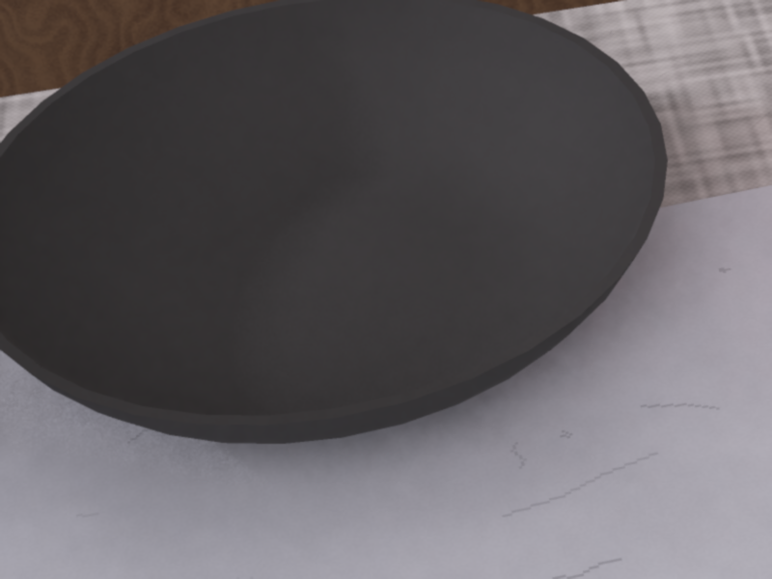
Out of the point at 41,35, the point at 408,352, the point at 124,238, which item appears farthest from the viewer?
the point at 41,35

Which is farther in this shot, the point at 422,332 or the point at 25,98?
the point at 25,98

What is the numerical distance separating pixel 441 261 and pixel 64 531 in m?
0.12

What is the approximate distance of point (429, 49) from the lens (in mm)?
606

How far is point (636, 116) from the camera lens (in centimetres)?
55.3

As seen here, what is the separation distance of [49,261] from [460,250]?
0.338 ft

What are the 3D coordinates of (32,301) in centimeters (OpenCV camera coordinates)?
(-8.6, 0.3, 55.1)

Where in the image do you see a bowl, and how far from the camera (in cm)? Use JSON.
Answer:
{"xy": [320, 215], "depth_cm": 58.9}

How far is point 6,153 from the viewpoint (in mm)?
574

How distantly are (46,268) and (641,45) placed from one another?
0.607 ft

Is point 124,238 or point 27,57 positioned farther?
point 27,57

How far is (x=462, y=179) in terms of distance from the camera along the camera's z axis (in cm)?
59.0

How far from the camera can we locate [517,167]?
58.3 centimetres

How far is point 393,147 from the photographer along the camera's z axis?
0.60 metres

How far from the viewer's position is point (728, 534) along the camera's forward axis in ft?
1.60

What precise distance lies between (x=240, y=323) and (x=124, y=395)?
43mm

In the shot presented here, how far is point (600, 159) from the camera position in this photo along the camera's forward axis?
22.18 inches

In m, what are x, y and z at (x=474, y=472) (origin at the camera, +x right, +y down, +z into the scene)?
(0.020, 0.041, 0.512)
